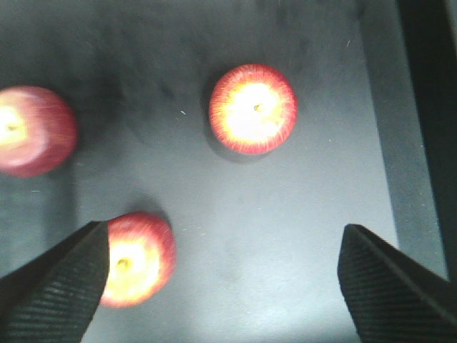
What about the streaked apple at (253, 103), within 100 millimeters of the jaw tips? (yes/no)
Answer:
No.
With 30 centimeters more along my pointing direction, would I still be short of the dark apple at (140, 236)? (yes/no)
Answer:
No.
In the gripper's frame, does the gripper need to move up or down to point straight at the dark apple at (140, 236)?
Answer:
It's down.
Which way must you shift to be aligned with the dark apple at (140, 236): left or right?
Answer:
Left, no doubt.
